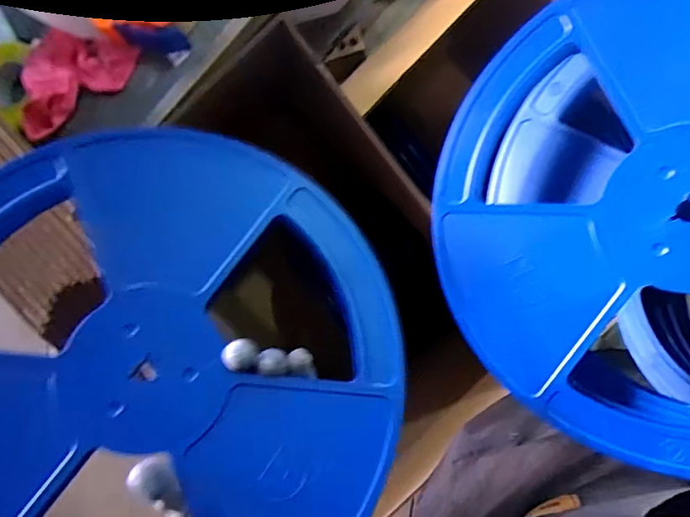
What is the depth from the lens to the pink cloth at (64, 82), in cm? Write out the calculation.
Opposite edges: (20, 128), (138, 50)
Physical size parallel to the image plane ~ 23.4 cm
Size in the image = sqrt((138 - 20)**2 + (128 - 50)**2) = 141 px
Focal length ~ 500 px
Depth = focal length * physical size / size in the image = 500 * 23.4 / 141 = 83.0 cm
